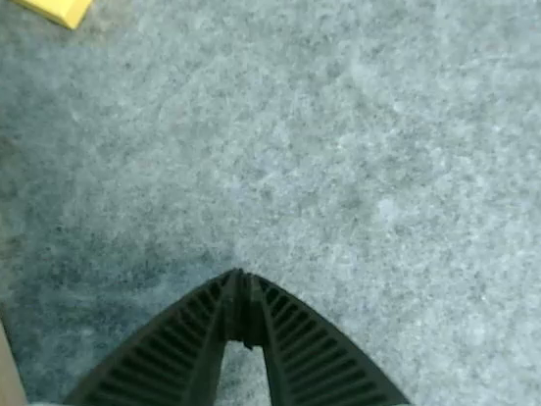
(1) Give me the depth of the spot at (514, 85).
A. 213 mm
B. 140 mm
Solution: B. 140 mm
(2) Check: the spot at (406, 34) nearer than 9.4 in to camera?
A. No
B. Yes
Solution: B. Yes
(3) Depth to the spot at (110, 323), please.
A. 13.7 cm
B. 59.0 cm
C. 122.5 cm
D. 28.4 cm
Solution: A. 13.7 cm
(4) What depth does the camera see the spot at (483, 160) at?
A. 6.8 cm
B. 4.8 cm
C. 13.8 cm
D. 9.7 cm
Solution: C. 13.8 cm
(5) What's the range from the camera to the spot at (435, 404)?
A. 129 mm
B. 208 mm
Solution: A. 129 mm
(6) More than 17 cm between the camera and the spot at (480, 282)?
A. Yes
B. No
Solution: B. No
